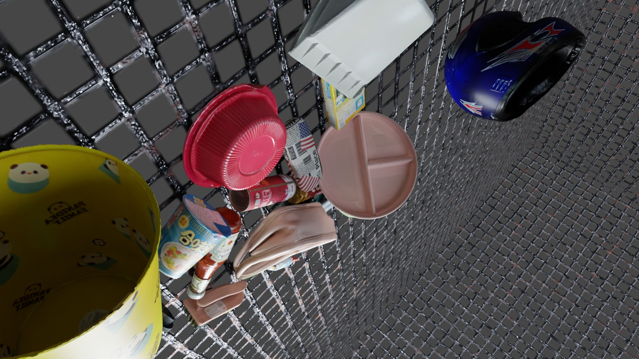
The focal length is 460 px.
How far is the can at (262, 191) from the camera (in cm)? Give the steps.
Edges: (229, 201), (295, 183)
Actual span ≈ 12.8 cm
Span in the image = sqrt((295 - 229)^2 + (201 - 183)^2) = 68 px
Distance from the camera = focal length * actual span / span in the image = 460 * 12.8 / 68 = 86.6 cm
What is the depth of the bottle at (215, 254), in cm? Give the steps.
Edges: (232, 209), (198, 299)
Actual span ≈ 17.8 cm
Span in the image = sqrt((232 - 198)^2 + (299 - 209)^2) = 96 px
Distance from the camera = focal length * actual span / span in the image = 460 * 17.8 / 96 = 85.3 cm
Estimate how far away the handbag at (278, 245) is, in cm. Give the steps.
Edges: (233, 264), (333, 220)
Actual span ≈ 23.7 cm
Span in the image = sqrt((333 - 233)^2 + (264 - 220)^2) = 109 px
Distance from the camera = focal length * actual span / span in the image = 460 * 23.7 / 109 = 100.0 cm
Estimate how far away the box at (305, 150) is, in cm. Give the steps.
Edges: (291, 119), (312, 192)
Actual span ≈ 14.6 cm
Span in the image = sqrt((312 - 291)^2 + (192 - 119)^2) = 76 px
Distance from the camera = focal length * actual span / span in the image = 460 * 14.6 / 76 = 88.4 cm
